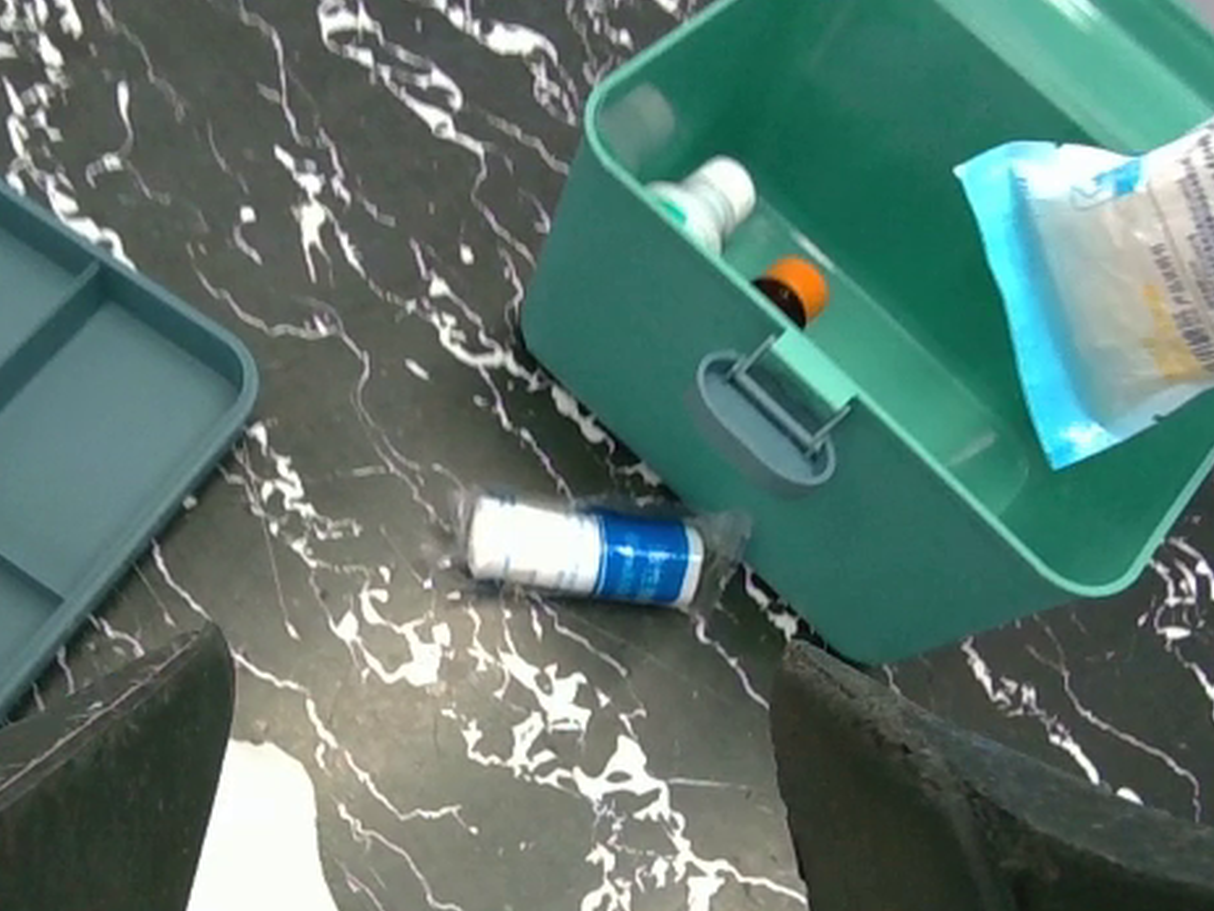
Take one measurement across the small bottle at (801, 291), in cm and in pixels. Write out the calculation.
Real size ≈ 2.7 cm
Opposite edges: (772, 265), (823, 311)
Size in the image = √((823 − 772)² + (311 − 265)²) = 69 px
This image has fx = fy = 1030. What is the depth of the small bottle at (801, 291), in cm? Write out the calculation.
Distance from the camera = focal length × real size / size in the image = 1030 × 2.7 / 69 = 40.3 cm
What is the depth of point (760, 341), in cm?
30.7
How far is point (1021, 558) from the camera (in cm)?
28.6
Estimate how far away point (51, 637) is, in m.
0.319
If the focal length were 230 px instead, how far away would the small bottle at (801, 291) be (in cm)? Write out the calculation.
Distance from the camera = focal length × real size / size in the image = 230 × 2.7 / 69 = 9.0 cm
